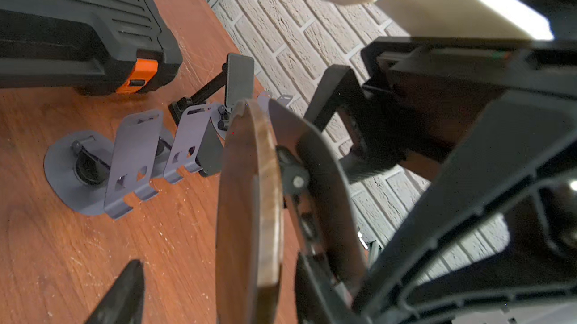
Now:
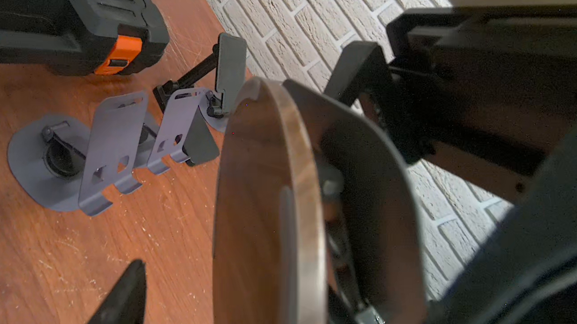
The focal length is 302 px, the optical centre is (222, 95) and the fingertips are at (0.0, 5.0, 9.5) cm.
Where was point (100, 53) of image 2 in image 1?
[121, 75]
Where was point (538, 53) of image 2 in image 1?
[453, 78]
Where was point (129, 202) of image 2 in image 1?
[148, 209]
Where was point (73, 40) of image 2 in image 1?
[98, 65]
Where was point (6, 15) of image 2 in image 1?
[44, 46]
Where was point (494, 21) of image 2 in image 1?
[434, 50]
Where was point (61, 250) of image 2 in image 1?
[88, 249]
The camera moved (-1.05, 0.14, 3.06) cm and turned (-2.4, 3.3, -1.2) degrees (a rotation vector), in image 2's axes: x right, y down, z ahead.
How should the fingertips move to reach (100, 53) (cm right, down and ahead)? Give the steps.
In image 1: (121, 75)
Lens distortion: small
With the camera's turn undone = (121, 75) rotated by (2.4, -3.3, 1.2) degrees = (101, 59)
Disparity in y = 59 - 53 = 6 px, too small to triangulate
Depth ≈ 29.5 cm
Right of the camera ≈ -11.9 cm
Down from the camera ≈ -3.9 cm
From the fingertips = (right, down, depth) - fingertips = (-11.9, -3.9, 29.5) - (0.0, 5.0, 9.5) = (-11.9, -8.9, 20.0) cm
Between the fingers? no
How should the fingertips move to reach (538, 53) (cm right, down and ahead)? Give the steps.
In image 1: (453, 78)
Lens distortion: small
With the camera's turn undone = (453, 78) rotated by (2.4, -3.3, 1.2) degrees = (428, 71)
Disparity in x = 428 - 538 = -110 px
Pixels from centre = 428 - 222 = 206 px
Depth = (focal length · move right - pixels from centre · move ahead) / disparity = (302 · (-1.05) - 206 · 3.06) / (-110) = (-317.1 - 630.36) / (-110) = -947.46 / (-110) = 8.6 cm
Right of the camera = (x - centre x) · depth / focal length = (538 - 222) · 8.6 / 302 = 9.0 cm
Down from the camera = (y - centre y) · depth / focal length = (53 - 95) · 8.6 / 302 = -1.2 cm
From the fingertips = (right, down, depth) - fingertips = (9.0, -1.2, 8.6) - (0.0, 5.0, 9.5) = (9.0, -6.2, -0.9) cm
Between the fingers? no
